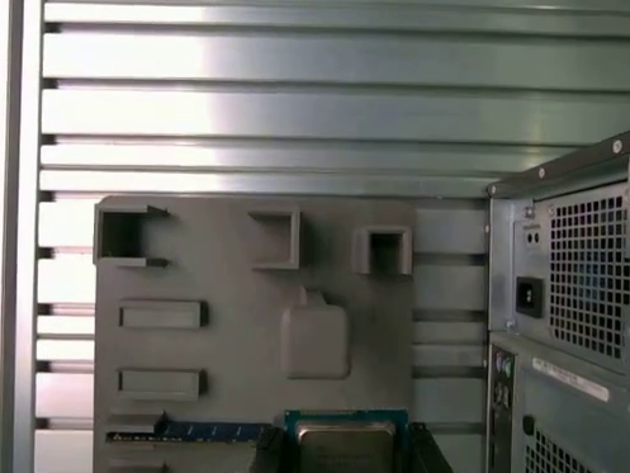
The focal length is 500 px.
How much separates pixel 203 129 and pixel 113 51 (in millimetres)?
85

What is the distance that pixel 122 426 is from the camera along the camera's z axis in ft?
1.040

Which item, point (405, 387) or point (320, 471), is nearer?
point (320, 471)

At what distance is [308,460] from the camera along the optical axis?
143mm

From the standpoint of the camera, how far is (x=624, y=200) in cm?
20.0

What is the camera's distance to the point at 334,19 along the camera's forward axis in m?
0.359

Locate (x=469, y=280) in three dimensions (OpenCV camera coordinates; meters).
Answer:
(0.109, 0.031, 0.353)

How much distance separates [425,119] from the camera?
357mm

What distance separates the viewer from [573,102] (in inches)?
14.16

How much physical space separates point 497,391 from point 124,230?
26.9 centimetres

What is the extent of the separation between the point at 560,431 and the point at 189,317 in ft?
0.746

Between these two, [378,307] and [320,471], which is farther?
[378,307]

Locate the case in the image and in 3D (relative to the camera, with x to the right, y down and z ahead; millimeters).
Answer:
(596, 321), at (137, 41, 241)

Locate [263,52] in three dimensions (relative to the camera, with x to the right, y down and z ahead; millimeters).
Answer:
(-37, -130, 357)

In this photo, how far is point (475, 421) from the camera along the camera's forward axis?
349mm

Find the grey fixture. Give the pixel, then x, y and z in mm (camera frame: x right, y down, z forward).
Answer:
[228,356], at (-59, 83, 342)

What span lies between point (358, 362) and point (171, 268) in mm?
144

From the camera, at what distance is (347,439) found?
143mm

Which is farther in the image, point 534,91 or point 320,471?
point 534,91
